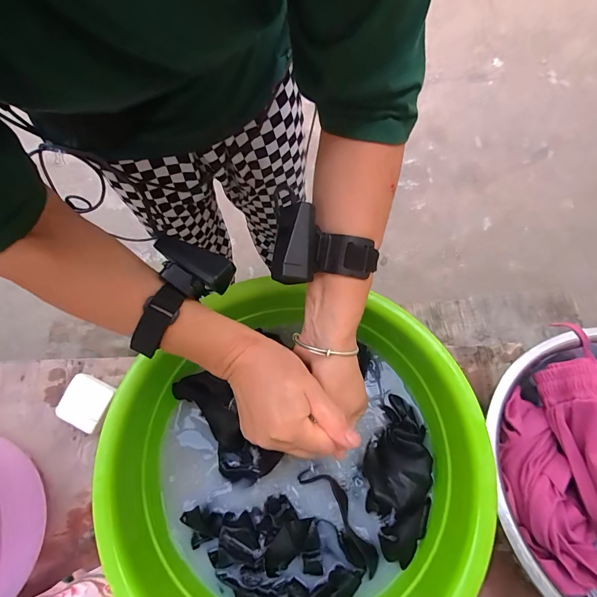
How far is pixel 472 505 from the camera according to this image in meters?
0.359

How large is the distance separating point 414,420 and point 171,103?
1.625 feet

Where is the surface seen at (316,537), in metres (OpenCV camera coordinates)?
(0.021, 0.284, 0.418)

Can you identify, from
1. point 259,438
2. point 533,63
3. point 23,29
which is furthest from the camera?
point 533,63

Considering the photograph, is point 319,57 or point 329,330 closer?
point 319,57

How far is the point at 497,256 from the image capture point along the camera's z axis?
1.189 m

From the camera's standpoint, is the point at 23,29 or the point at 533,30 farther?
the point at 533,30

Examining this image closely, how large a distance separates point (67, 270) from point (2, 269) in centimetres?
4.5

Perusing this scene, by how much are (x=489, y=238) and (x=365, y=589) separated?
45.47 inches

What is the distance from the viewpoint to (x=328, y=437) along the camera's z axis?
29.0 cm

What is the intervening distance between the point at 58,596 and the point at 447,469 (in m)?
0.468

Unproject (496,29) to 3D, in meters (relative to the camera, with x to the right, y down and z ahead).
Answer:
(0.918, -1.247, 1.632)

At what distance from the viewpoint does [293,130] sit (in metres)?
0.576

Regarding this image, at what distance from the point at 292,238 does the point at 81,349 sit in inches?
23.83

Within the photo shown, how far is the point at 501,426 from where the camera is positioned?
448 millimetres

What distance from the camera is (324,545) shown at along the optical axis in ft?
1.371

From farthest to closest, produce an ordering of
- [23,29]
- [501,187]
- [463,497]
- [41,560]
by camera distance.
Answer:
[501,187] > [41,560] > [463,497] > [23,29]

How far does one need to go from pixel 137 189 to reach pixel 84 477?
46.2 cm

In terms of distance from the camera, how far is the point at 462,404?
0.388 m

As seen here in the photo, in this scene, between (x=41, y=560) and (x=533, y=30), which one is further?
(x=533, y=30)

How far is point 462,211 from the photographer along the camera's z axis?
1298mm

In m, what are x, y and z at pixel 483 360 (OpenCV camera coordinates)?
(0.297, 0.100, 0.567)

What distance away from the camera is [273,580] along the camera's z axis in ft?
1.330
